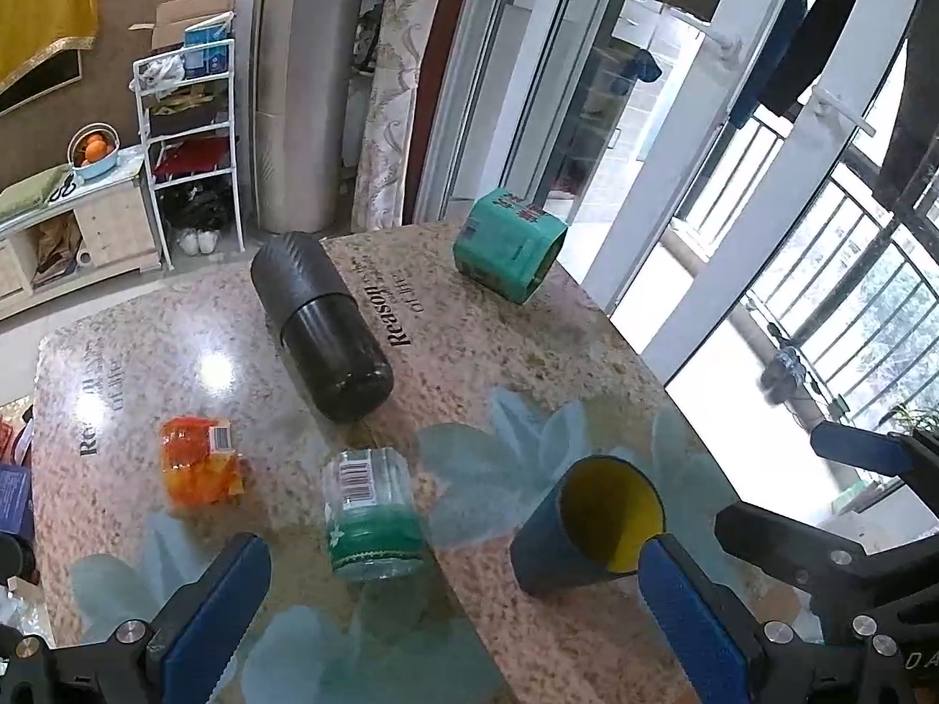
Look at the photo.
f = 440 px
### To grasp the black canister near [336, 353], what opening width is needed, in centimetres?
6.9 centimetres.

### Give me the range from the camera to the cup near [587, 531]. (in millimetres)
299 millimetres.

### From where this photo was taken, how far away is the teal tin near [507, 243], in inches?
16.7 inches.

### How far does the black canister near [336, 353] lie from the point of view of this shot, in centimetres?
32.2 centimetres.

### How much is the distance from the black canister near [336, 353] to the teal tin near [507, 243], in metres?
0.216 metres.

